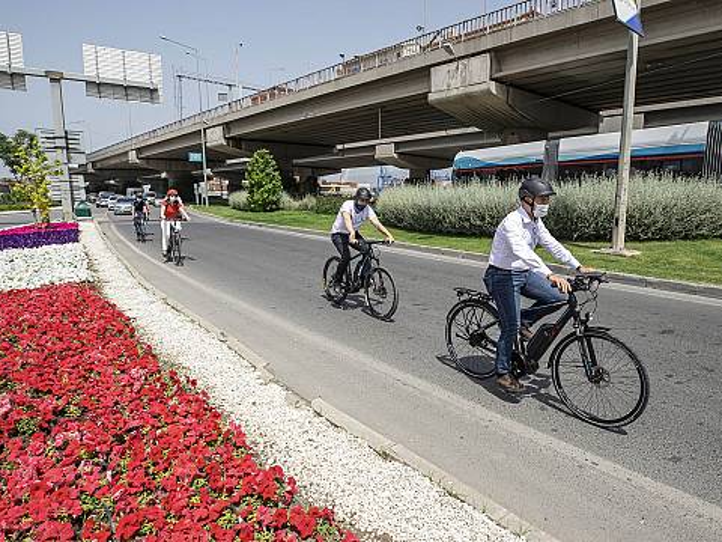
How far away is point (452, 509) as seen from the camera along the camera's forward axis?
2.60 meters

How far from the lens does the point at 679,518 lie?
8.36ft

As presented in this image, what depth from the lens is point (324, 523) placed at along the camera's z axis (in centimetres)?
249

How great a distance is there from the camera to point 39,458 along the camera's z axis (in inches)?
117

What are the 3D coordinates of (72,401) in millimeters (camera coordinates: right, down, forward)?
(-2303, 1046, 3914)

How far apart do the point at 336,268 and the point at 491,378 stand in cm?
414

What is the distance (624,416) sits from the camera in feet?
11.8

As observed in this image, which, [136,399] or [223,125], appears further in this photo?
[223,125]

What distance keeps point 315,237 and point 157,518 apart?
17420mm

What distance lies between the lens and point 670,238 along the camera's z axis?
13331mm

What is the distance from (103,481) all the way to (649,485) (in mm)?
3305

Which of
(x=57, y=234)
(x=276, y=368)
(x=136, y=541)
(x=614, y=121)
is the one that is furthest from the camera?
(x=614, y=121)

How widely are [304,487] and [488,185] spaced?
53.1ft

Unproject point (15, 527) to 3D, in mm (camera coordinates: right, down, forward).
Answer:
(-1682, 1256, 2402)

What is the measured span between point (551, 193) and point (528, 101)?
69.3 feet

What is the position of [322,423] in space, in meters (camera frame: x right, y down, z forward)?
(-0.29, 1.18, 3.63)

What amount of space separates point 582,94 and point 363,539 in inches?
1016

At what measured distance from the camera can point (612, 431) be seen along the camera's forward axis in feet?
11.6

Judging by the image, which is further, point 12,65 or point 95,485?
point 12,65

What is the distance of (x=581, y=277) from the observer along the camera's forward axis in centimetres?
376

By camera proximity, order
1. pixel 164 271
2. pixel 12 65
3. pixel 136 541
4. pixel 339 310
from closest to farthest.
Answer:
pixel 136 541, pixel 339 310, pixel 164 271, pixel 12 65

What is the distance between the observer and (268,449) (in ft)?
10.8

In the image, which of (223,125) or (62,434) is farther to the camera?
(223,125)
